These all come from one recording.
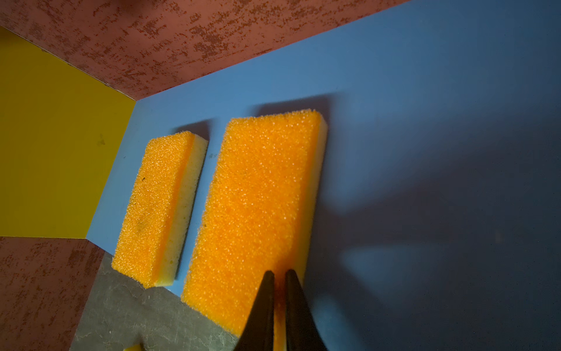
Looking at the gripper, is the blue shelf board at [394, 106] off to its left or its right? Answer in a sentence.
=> The blue shelf board at [394, 106] is positioned to the gripper's right.
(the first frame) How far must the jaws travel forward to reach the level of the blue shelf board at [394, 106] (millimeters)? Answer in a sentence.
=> Only counting the approach direction, the blue shelf board at [394, 106] is forward of the fingertip plane by 51 millimeters.
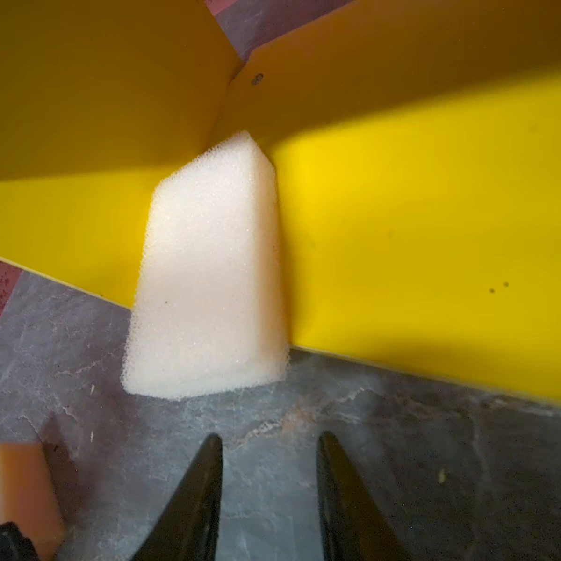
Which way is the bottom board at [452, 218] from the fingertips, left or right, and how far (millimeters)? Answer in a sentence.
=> The lateral offset of the bottom board at [452, 218] from the gripper fingertips is 70 millimeters to the right.
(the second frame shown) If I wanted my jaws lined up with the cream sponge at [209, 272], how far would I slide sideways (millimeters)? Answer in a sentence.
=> The lateral move that lines the hand up with the cream sponge at [209, 272] is 21 millimeters to the left.
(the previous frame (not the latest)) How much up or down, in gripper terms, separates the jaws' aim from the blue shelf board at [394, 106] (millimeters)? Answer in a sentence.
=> The TCP, moving up or down in the tool frame to center on the blue shelf board at [394, 106], needs to go 68 millimeters up.
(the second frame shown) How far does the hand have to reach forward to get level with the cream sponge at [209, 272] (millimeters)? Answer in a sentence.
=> The along-axis distance from the fingertips to the cream sponge at [209, 272] works out to 59 millimeters.
